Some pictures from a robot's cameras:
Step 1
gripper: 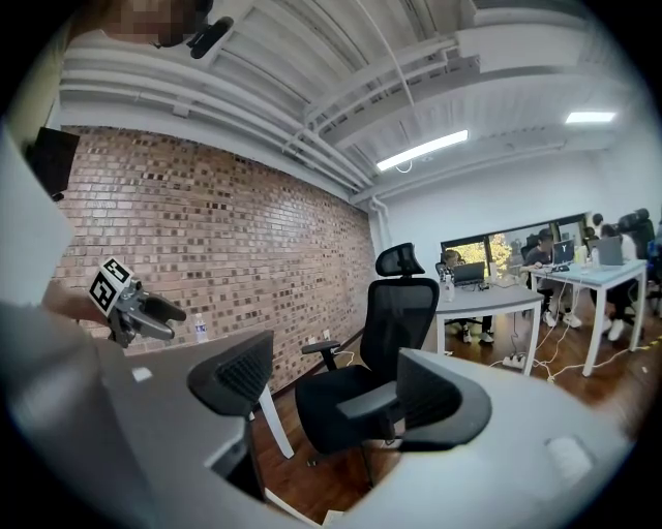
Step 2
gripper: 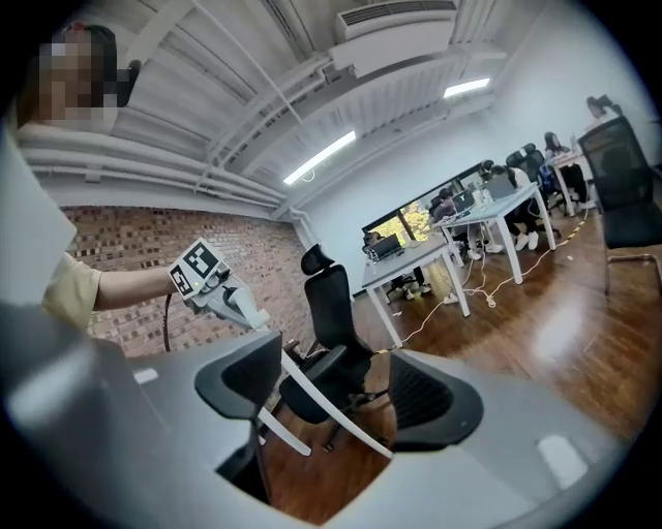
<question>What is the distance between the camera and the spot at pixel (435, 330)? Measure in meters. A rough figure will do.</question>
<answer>1.2</answer>
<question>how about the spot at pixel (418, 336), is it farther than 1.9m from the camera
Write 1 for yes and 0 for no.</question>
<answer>0</answer>
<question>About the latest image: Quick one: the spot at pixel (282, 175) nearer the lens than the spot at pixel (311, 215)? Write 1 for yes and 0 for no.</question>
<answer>1</answer>
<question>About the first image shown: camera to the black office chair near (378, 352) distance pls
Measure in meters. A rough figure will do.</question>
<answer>0.8</answer>
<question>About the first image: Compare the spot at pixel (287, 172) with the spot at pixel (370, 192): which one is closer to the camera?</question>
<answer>spot at pixel (287, 172)</answer>
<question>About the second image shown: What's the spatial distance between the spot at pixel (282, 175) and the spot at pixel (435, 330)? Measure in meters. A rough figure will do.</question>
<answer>3.3</answer>
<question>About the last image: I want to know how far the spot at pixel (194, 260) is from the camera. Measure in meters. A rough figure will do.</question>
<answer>0.2</answer>
